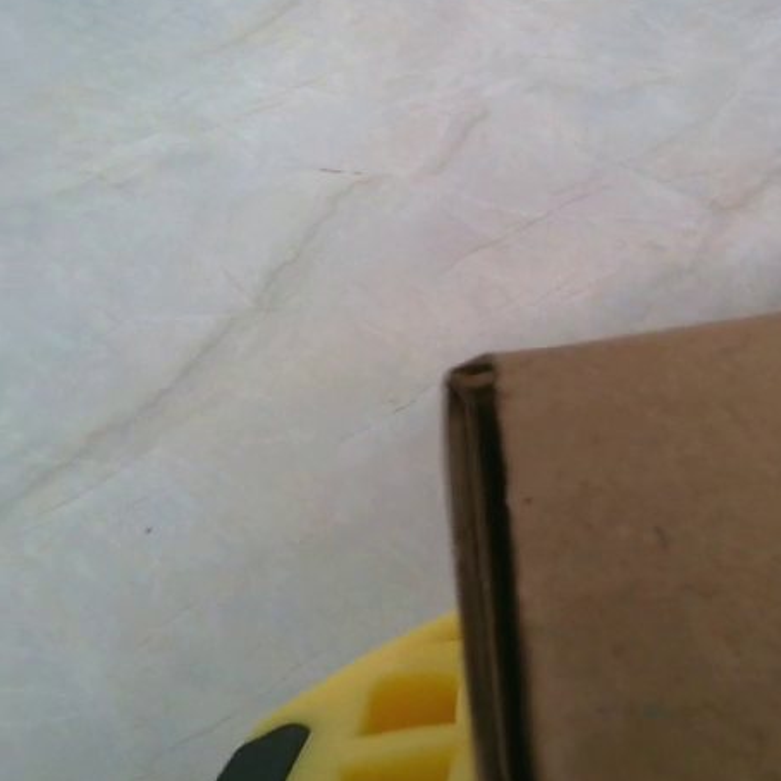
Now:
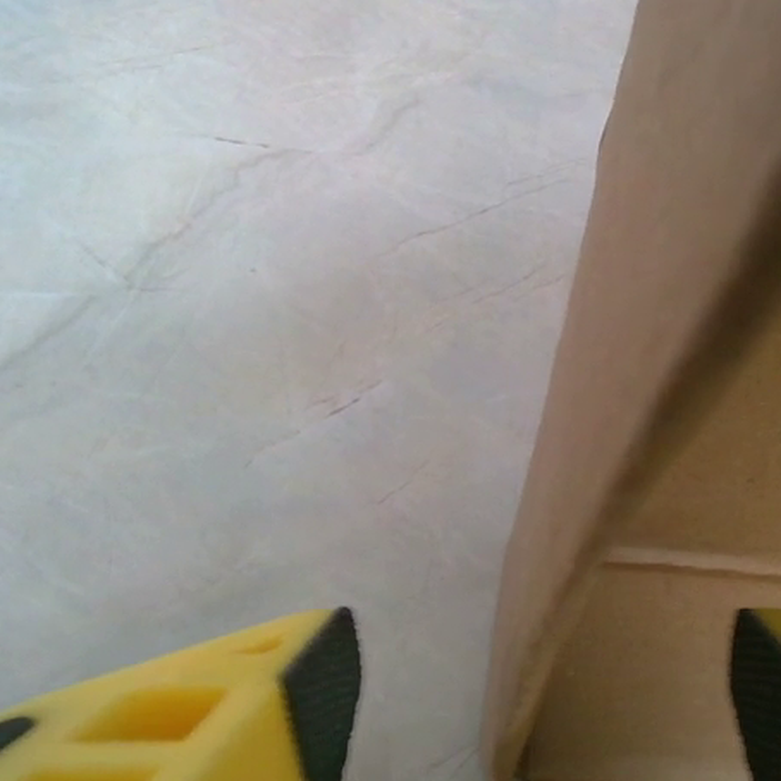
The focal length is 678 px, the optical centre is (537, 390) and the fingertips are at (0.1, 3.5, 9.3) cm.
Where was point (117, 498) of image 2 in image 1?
[252, 473]
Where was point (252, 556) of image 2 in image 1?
[335, 518]
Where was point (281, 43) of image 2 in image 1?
[374, 67]
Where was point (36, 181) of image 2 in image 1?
[197, 221]
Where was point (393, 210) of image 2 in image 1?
[454, 228]
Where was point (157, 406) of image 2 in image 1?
[276, 406]
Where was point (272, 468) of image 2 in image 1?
[351, 454]
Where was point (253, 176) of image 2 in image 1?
[347, 203]
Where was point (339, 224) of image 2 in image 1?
[411, 244]
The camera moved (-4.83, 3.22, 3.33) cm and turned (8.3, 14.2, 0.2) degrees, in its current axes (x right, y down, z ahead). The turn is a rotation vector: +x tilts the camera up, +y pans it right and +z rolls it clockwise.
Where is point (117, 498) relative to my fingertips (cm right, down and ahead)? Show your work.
In image 1: (252, 473)
Lens distortion: small
Corrected for the turn = (252, 473) rotated by (-8.3, -14.2, -0.2) degrees = (12, 599)
Disparity in x = 12 − 117 = -105 px
Pixels from centre = 12 − 537 = -525 px
Depth = (focal length × move right − pixels from centre × move ahead) / disparity = (678 × (-4.83) − (-525) × 3.33) / (-105) = (-3274.74 − (-1748.25)) / (-105) = -1526.49 / (-105) = 14.5 cm
Right of the camera = (x − centre x) × depth / focal length = (117 − 537) × 14.5 / 678 = -9.0 cm
Down from the camera = (y − centre y) × depth / focal length = (498 − 390) × 14.5 / 678 = 2.3 cm
Offset = (right, down, depth) − fingertips = (-9.0, 2.3, 14.5) − (0.1, 3.5, 9.3) = (-9.1, -1.2, 5.2) cm
Would the fingertips close on that exact spot? no
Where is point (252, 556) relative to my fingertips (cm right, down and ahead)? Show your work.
In image 1: (335, 518)
Lens distortion: small
Corrected for the turn = (335, 518) rotated by (-8.3, -14.2, -0.2) degrees = (120, 647)
Disparity in x = 120 − 252 = -132 px
Pixels from centre = 120 − 537 = -417 px
Depth = (focal length × move right − pixels from centre × move ahead) / disparity = (678 × (-4.83) − (-417) × 3.33) / (-132) = (-3274.74 − (-1388.61)) / (-132) = -1886.13 / (-132) = 14.3 cm
Right of the camera = (x − centre x) × depth / focal length = (252 − 537) × 14.3 / 678 = -6.0 cm
Down from the camera = (y − centre y) × depth / focal length = (556 − 390) × 14.3 / 678 = 3.5 cm
Offset = (right, down, depth) − fingertips = (-6.0, 3.5, 14.3) − (0.1, 3.5, 9.3) = (-6.1, 0.0, 5.0) cm
Would the fingertips close on that exact spot? no
